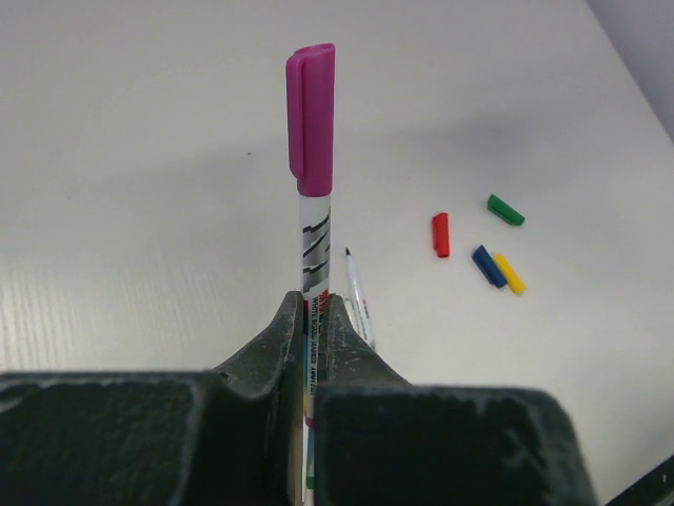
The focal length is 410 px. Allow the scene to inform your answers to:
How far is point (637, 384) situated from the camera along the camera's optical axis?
397 millimetres

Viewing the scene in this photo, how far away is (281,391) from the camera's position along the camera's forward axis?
0.071 meters

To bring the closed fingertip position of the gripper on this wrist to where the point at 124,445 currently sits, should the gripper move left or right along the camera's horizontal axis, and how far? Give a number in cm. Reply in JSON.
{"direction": "left", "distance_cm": 1.7}

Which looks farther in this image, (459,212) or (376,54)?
(376,54)

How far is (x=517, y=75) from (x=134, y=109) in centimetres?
44.2

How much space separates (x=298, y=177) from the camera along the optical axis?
0.122m

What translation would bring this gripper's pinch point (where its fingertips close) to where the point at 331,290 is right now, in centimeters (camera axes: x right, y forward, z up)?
(-0.5, 17.3, -0.8)

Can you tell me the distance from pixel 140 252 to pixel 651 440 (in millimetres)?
471

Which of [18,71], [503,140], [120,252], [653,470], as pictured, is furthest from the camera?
[503,140]

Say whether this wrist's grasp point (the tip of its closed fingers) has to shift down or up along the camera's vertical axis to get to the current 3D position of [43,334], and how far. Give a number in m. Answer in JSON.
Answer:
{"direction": "down", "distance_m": 0.029}

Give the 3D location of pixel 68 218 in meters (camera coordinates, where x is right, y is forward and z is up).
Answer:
(-0.180, 0.275, 0.025)

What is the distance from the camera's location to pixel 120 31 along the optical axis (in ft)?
1.117

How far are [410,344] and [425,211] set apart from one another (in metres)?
0.126

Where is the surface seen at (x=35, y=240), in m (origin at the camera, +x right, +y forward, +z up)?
(-0.194, 0.263, 0.010)

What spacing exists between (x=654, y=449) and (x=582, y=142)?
344mm

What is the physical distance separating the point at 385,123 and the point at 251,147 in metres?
0.140

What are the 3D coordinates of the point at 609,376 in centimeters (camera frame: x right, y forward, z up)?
(26.0, 38.8, -11.5)

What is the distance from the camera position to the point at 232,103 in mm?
352

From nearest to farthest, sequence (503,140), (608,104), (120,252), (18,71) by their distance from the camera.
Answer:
(120,252), (18,71), (503,140), (608,104)

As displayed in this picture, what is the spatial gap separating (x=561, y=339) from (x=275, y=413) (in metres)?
0.394

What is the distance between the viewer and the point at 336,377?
0.265 feet

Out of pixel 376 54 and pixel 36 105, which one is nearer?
pixel 36 105

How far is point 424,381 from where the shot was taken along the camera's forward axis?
321 mm

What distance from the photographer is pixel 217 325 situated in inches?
11.15

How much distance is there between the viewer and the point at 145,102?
0.325m

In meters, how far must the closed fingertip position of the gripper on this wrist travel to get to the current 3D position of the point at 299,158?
0.057
